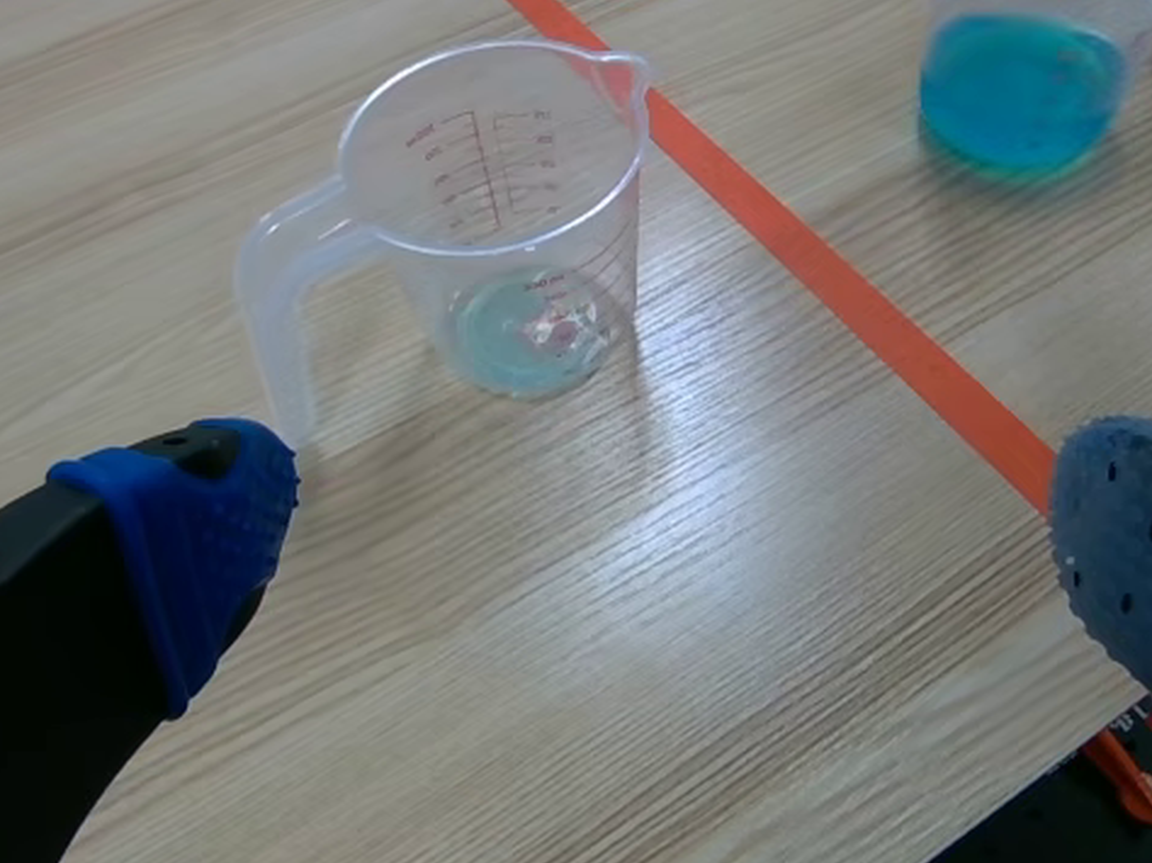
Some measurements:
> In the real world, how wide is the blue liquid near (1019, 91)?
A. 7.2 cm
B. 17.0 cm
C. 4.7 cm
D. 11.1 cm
A. 7.2 cm
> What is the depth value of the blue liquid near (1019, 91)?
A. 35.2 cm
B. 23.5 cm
A. 35.2 cm
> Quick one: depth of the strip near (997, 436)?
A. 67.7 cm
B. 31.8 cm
B. 31.8 cm
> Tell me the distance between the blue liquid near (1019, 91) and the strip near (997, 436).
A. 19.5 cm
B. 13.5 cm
B. 13.5 cm
